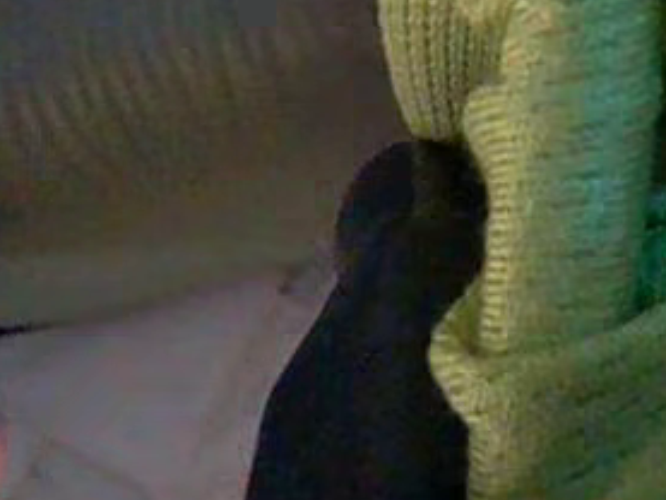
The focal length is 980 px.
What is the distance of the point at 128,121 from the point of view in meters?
0.720

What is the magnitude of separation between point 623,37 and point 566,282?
0.047ft

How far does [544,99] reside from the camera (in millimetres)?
54

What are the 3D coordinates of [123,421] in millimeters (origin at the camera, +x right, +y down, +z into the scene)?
(-199, 162, 986)

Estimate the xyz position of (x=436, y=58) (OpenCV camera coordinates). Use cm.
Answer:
(0.7, -1.4, 7.0)

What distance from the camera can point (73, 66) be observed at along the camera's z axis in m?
0.704

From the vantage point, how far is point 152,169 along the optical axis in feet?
2.466

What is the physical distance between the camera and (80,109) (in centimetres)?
71.3

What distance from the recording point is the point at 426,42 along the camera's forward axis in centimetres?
7.0

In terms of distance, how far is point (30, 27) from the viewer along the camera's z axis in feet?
2.317

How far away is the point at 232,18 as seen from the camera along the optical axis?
2.267 ft

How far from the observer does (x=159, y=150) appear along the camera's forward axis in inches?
29.03

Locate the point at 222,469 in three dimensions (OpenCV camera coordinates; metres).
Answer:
(-0.098, 0.197, 0.927)
